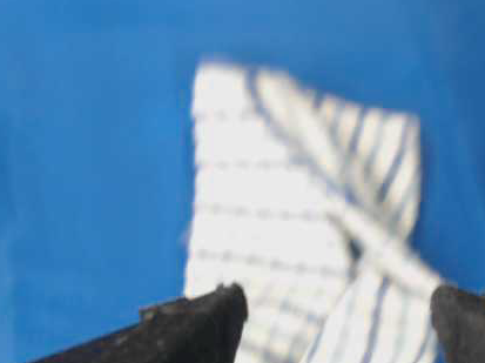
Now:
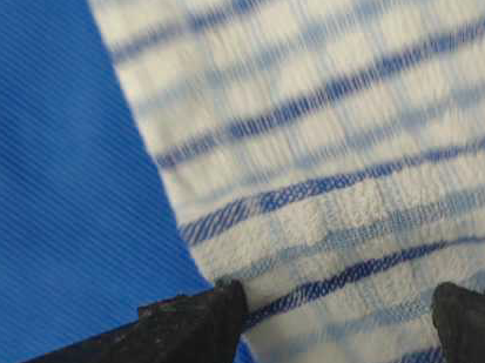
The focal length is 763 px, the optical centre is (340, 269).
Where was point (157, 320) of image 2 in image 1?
on the gripper
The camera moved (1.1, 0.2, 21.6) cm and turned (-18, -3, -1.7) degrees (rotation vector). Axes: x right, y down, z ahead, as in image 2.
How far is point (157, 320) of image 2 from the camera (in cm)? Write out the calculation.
Same point in image 1: it moves with the camera, so can't triangulate
Depth by eye ≈ 12.4 cm
